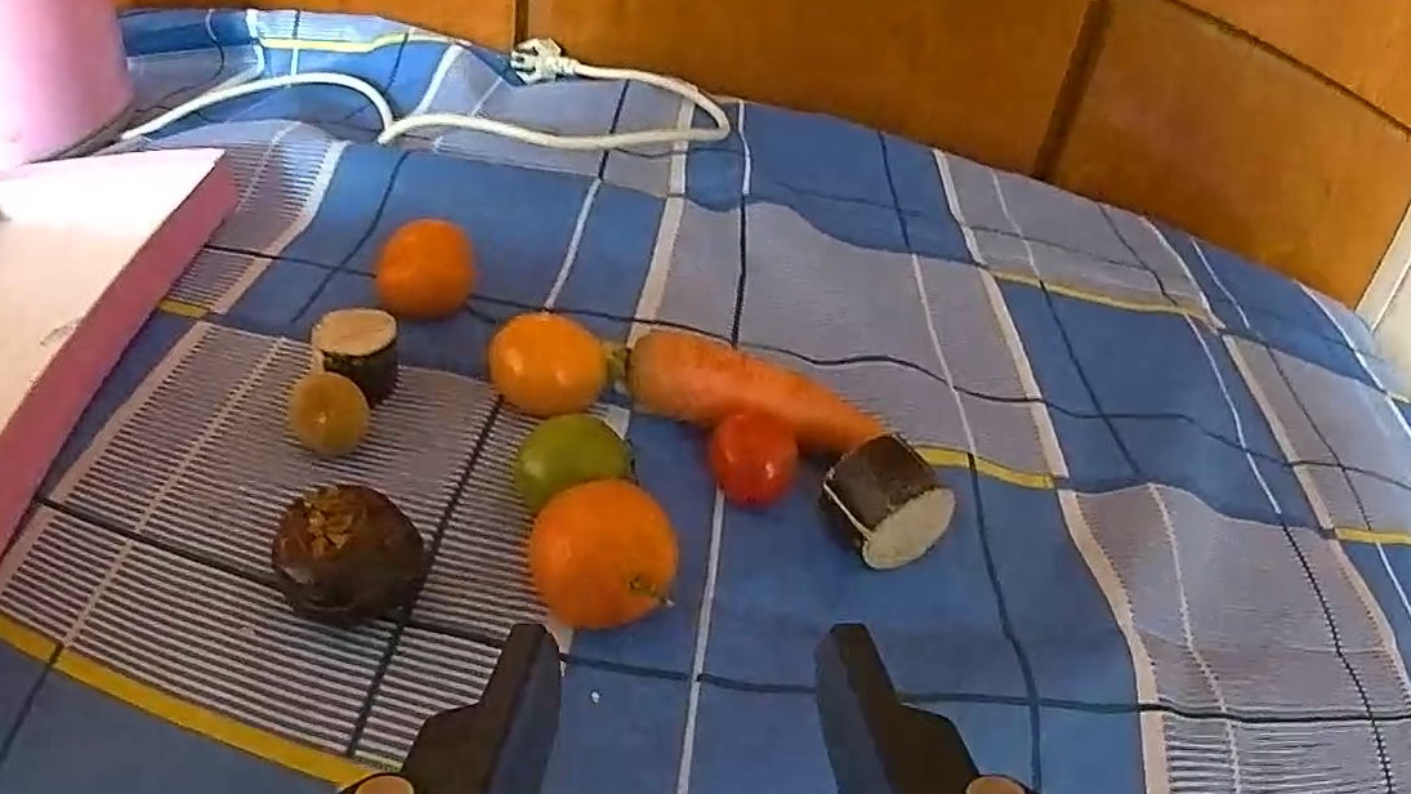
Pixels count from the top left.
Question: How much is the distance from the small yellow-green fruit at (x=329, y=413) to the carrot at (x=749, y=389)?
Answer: roughly 5.3 inches

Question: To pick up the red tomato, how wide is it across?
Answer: roughly 1.1 inches

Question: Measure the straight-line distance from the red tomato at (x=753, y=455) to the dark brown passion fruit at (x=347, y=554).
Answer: roughly 4.8 inches

